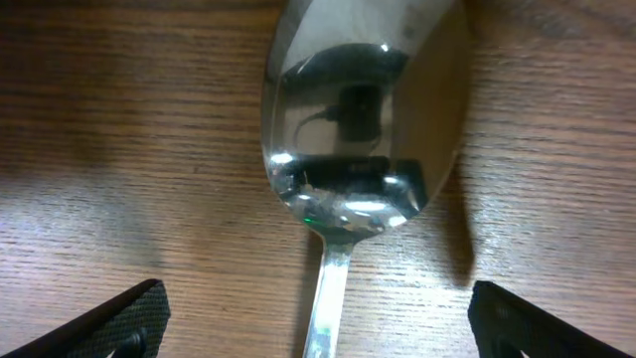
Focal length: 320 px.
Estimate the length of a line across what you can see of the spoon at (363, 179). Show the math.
True span ≈ 4.1 cm
Edge pixels: (269, 179), (445, 179)
Apparent span = 445 - 269 = 176 px
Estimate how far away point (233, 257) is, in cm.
10.1
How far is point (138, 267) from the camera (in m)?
0.105
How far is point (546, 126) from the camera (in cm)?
7.9
